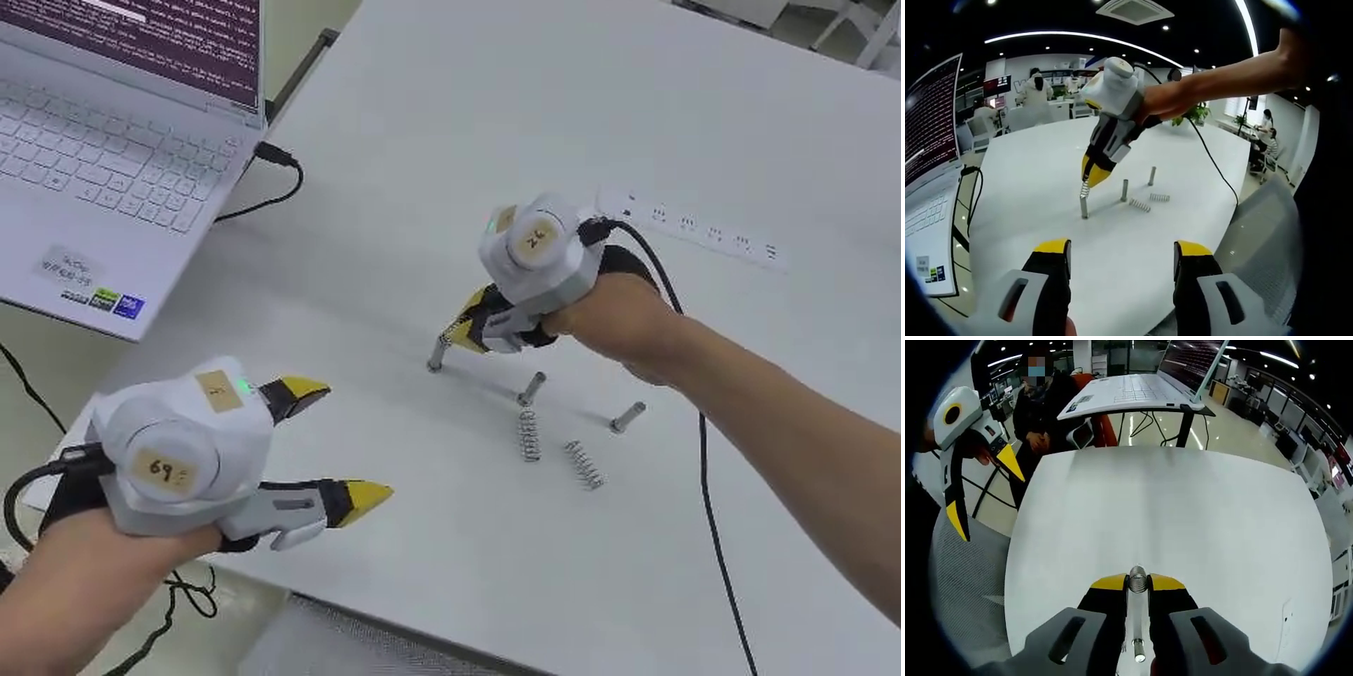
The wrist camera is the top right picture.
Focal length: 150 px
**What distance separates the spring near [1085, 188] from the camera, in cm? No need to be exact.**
About 26 cm from the camera.

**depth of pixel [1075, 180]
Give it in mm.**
It's 413 mm away.

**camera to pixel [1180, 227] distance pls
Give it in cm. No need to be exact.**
Pixel [1180, 227] sits about 30 cm away.

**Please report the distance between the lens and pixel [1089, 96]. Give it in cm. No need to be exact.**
That's 17 cm.

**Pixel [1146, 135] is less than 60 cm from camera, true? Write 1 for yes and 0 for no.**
0

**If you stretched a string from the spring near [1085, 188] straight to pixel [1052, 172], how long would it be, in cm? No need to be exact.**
~24 cm

